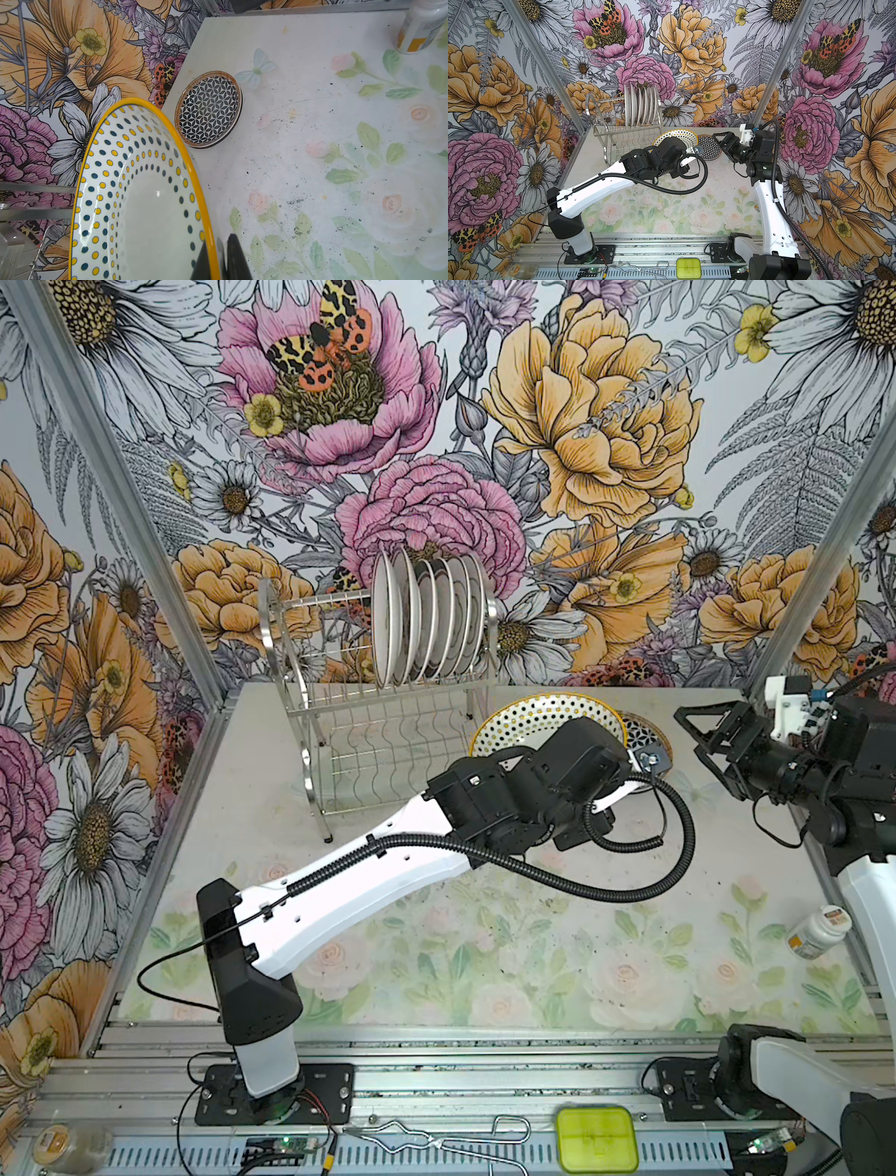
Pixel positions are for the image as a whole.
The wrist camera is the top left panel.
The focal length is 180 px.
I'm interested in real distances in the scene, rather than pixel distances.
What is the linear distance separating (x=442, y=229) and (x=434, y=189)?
5.2cm

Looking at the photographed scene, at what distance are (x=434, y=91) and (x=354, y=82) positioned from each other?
0.377 feet

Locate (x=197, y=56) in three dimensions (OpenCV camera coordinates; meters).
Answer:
(-0.092, -0.266, 0.632)

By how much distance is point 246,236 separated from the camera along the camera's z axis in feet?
1.287

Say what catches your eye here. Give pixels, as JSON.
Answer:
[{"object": "dotted plate", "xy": [141, 211]}]

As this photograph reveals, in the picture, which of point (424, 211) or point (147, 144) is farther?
point (424, 211)

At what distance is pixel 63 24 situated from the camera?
39.9 centimetres

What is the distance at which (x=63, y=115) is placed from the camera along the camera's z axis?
1.443 ft

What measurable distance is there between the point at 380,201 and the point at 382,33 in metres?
0.314

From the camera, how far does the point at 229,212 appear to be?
423mm

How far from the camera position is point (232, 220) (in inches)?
16.37

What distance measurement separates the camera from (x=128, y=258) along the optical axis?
17.0 cm

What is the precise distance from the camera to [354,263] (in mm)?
305

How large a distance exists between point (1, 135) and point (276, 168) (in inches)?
22.45

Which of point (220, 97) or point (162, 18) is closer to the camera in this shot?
point (220, 97)

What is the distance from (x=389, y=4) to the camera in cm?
41.8

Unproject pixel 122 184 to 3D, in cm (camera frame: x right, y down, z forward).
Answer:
(-10.2, 4.2, 18.6)

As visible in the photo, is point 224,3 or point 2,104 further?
point 224,3
